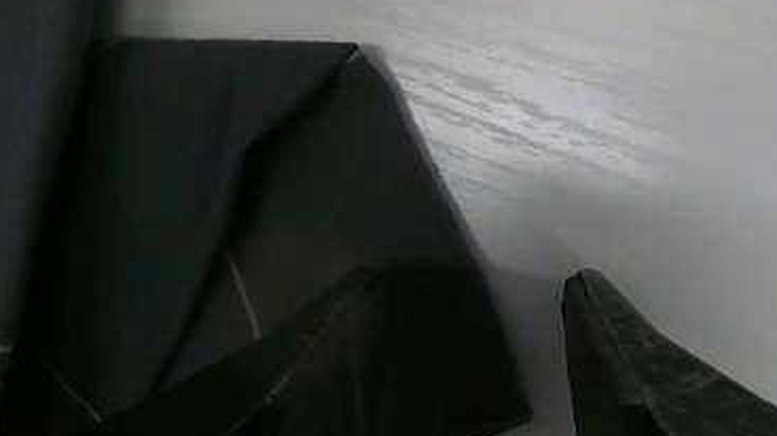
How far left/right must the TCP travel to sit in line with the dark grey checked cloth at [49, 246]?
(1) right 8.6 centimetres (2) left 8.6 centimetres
(2) left 8.6 centimetres
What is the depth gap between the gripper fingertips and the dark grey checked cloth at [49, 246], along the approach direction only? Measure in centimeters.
1.4 centimetres
